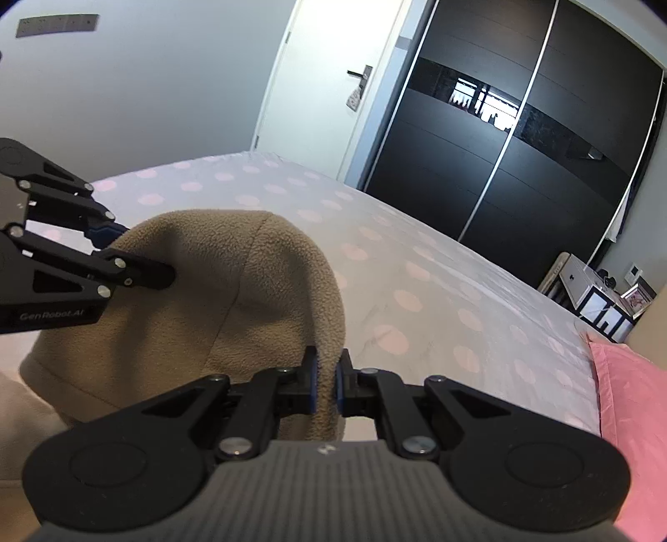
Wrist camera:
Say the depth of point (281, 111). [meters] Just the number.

2.10

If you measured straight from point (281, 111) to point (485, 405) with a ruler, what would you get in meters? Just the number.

2.45

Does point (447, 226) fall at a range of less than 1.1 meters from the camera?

No

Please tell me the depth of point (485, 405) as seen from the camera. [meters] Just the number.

0.07

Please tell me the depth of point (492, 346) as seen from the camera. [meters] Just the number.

0.64

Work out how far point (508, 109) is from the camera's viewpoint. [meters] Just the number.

1.47

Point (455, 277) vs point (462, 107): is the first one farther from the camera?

No

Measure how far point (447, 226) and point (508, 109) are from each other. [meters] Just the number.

0.90

